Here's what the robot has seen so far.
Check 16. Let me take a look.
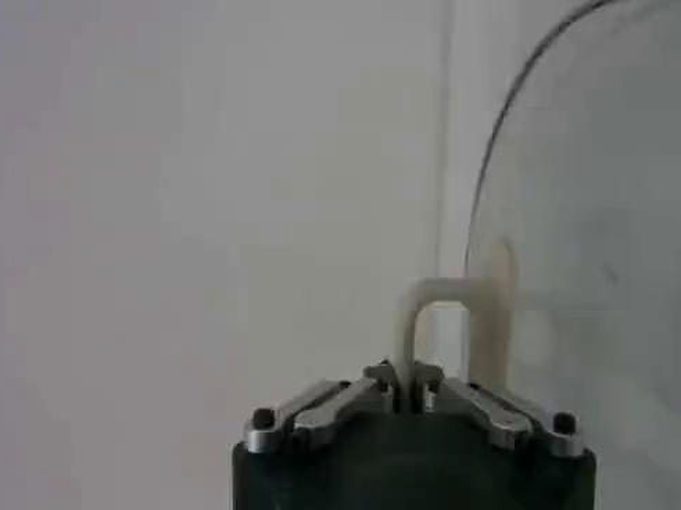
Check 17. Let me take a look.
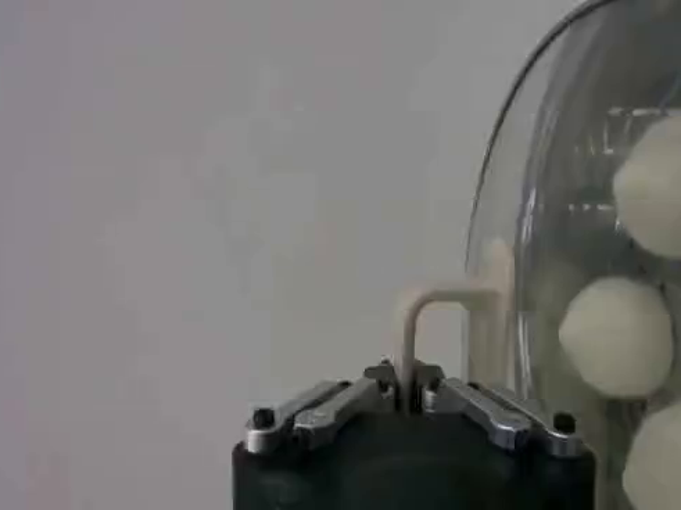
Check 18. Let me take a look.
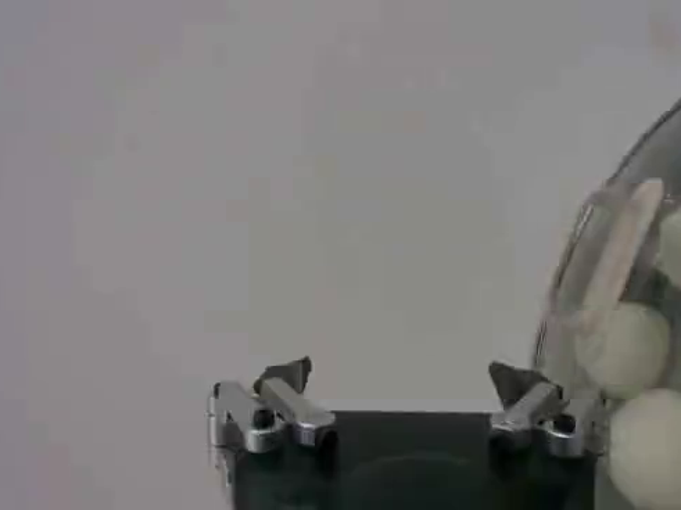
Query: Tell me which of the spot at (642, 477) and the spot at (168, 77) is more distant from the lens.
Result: The spot at (168, 77).
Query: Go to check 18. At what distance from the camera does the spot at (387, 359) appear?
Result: About 25.3 inches.
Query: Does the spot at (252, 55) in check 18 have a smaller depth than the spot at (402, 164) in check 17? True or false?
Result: False.
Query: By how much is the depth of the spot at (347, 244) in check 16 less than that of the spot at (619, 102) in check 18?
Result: 3.2 inches.
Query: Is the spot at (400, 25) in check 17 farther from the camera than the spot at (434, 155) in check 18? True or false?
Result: False.
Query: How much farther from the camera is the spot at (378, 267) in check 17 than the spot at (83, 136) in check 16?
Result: 3.2 inches.
